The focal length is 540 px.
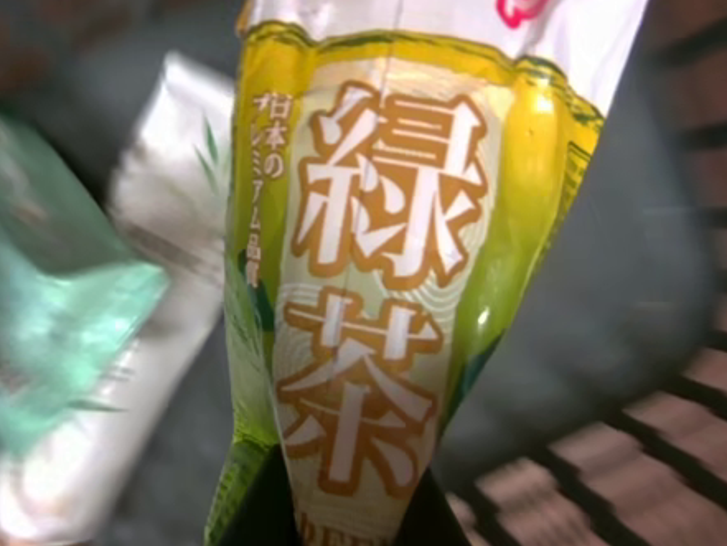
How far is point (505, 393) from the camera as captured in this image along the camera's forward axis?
243 millimetres

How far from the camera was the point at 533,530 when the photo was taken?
0.200 metres

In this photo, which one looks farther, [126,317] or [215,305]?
[215,305]

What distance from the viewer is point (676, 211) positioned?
0.241 meters

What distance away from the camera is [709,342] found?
0.241m

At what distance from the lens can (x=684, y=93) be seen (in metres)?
0.223

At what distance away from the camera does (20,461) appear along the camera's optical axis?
0.728ft

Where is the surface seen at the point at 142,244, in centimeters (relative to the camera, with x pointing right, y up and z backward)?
(-9.3, 1.2, -22.0)

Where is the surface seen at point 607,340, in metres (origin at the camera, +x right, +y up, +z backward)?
(0.108, -0.030, -0.244)

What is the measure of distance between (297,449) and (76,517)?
0.228m

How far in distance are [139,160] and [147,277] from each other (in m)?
0.051

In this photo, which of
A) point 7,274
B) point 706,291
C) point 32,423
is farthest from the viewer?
point 706,291

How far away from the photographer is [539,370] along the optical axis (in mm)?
243

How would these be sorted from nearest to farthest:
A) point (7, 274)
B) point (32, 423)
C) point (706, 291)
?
1. point (7, 274)
2. point (32, 423)
3. point (706, 291)

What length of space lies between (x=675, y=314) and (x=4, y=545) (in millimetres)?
317

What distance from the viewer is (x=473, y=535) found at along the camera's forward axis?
20.8 cm

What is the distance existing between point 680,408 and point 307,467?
0.715 ft

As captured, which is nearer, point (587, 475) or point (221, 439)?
point (587, 475)

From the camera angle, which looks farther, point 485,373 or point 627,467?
point 485,373

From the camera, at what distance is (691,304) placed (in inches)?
9.63

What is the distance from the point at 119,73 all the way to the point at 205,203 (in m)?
0.062

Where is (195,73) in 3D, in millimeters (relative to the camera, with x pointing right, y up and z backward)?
(-68, 81, -214)

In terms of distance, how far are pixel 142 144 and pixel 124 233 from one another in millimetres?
38
